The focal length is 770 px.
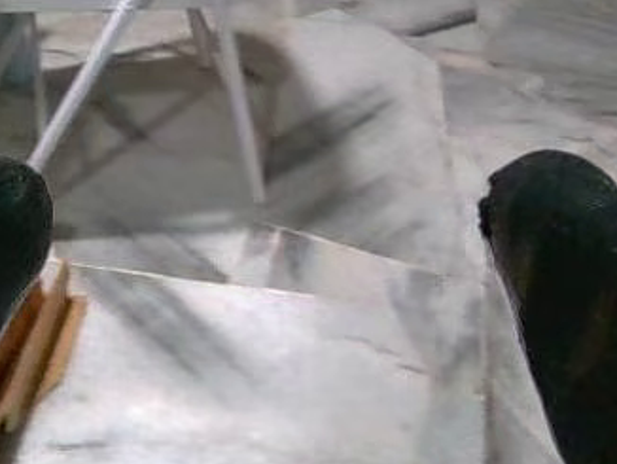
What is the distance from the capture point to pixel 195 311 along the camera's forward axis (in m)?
1.05

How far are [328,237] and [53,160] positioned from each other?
46.9 centimetres

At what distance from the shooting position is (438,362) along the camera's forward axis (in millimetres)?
1054

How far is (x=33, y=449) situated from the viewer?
0.89 metres

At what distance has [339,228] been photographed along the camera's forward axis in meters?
1.20

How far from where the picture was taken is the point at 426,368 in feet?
3.43

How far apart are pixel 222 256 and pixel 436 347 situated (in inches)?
12.63

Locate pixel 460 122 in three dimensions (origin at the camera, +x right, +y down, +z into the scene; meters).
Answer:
(0.272, -0.202, 1.434)

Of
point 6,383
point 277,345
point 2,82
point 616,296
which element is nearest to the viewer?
point 616,296

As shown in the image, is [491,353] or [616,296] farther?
[491,353]

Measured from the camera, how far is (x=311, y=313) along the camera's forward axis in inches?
42.54

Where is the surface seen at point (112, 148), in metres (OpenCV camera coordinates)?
(-0.333, -0.140, 1.264)

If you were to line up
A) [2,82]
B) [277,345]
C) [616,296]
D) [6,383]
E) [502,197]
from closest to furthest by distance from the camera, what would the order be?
[616,296], [502,197], [6,383], [277,345], [2,82]

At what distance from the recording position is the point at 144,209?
117.6 centimetres

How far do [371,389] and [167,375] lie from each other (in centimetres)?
25.9

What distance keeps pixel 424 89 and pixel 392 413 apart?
2.329 ft

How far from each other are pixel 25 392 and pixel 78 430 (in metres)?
0.08

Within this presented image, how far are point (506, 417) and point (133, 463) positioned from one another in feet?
1.51

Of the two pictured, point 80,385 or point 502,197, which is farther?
point 80,385

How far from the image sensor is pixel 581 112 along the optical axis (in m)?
1.50

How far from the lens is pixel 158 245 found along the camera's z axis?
1130 millimetres

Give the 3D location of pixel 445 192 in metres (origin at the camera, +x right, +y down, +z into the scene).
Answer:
(0.218, -0.067, 1.290)
